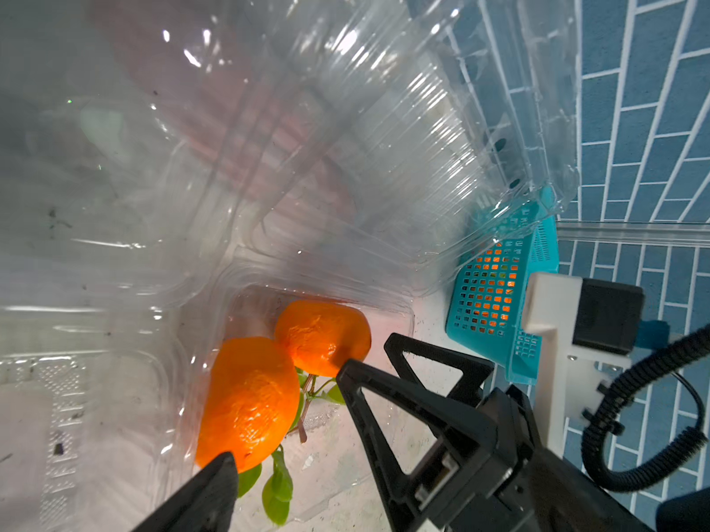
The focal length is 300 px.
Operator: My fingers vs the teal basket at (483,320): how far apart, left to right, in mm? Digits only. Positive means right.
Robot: +138
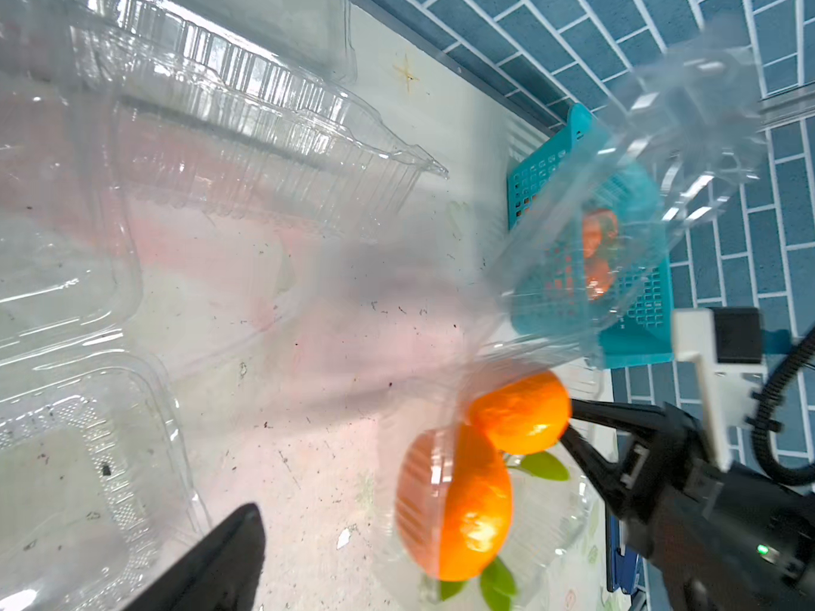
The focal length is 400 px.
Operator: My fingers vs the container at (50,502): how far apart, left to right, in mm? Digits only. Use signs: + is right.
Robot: -186
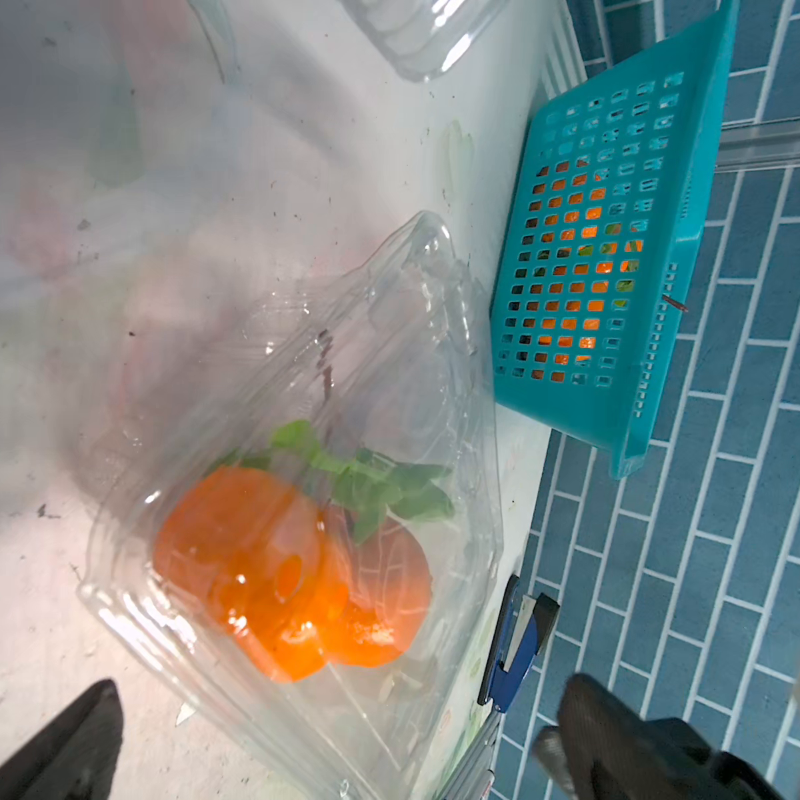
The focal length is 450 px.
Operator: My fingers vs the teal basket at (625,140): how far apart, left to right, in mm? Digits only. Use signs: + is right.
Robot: +170
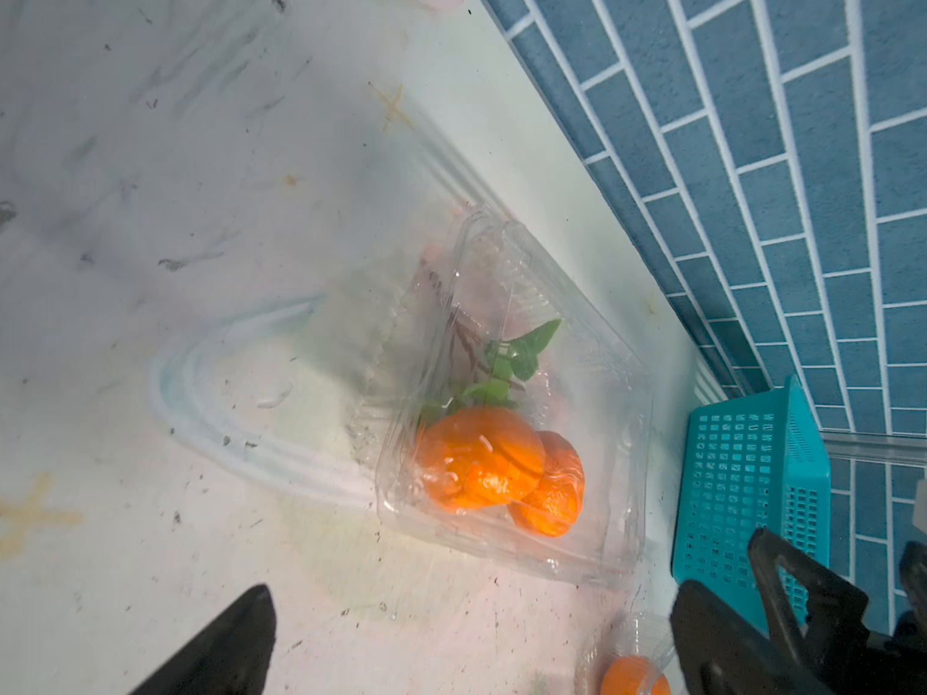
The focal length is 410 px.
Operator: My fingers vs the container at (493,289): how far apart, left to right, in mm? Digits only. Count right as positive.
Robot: +13
